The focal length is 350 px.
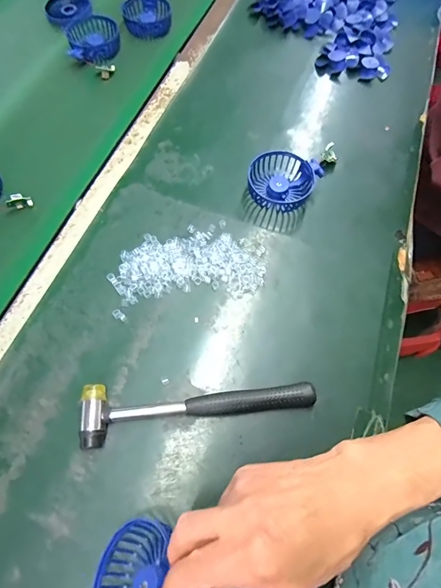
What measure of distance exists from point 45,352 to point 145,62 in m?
0.524

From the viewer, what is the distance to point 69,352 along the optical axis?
0.388m

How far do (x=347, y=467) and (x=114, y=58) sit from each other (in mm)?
692

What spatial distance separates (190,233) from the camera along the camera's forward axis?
0.456m

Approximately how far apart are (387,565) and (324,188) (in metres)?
0.434

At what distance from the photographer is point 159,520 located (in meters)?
0.328

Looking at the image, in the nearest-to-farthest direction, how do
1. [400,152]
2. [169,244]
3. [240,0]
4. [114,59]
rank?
[169,244]
[400,152]
[114,59]
[240,0]

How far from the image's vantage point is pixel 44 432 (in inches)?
13.98

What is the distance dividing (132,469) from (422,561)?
0.248 m

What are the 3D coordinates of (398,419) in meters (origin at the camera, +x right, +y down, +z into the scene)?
(0.548, 0.389, 1.082)

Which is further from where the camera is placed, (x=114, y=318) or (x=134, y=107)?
(x=134, y=107)

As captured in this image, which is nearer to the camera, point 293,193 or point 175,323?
point 175,323

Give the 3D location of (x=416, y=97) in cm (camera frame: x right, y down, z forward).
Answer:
(33.5, -33.6, 59.9)

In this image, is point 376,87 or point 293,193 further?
point 376,87

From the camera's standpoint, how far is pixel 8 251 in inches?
17.79

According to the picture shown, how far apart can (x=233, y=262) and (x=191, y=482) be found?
0.249 metres

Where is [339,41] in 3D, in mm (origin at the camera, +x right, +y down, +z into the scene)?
(214, -455, 631)

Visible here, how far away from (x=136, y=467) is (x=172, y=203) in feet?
1.061

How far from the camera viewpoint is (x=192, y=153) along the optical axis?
1.711 feet

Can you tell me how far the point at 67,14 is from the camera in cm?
63.9

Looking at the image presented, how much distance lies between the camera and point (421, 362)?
1.158 metres

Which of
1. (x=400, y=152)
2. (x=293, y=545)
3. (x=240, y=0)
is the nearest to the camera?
(x=293, y=545)

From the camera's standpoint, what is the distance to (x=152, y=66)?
1.984 feet
